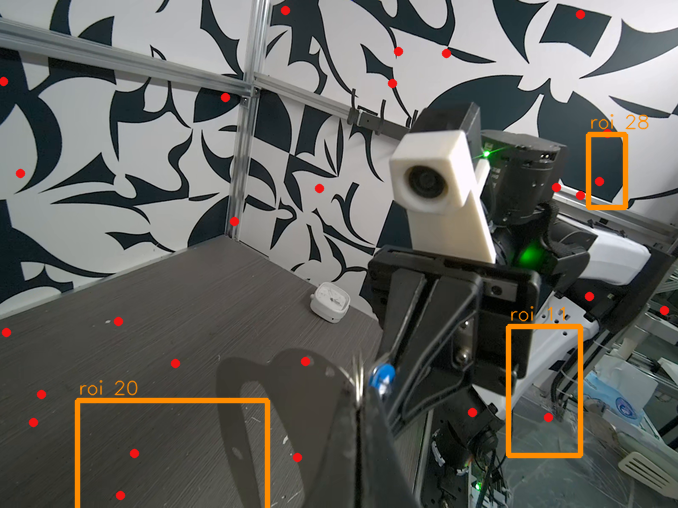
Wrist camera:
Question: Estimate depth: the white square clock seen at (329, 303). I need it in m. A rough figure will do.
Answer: 0.72m

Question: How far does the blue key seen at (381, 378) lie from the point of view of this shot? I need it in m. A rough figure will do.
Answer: 0.13m

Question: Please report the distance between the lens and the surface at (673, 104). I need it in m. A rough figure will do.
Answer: 0.47m

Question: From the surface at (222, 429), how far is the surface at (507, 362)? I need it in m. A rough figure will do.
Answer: 0.45m

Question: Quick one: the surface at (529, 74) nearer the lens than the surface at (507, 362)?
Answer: no

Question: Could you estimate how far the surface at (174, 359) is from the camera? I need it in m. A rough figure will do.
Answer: 0.53m

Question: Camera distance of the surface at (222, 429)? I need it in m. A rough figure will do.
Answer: 0.46m

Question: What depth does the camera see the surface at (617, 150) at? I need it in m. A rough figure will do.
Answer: 0.52m

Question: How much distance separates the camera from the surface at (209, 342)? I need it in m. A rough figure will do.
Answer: 0.58m

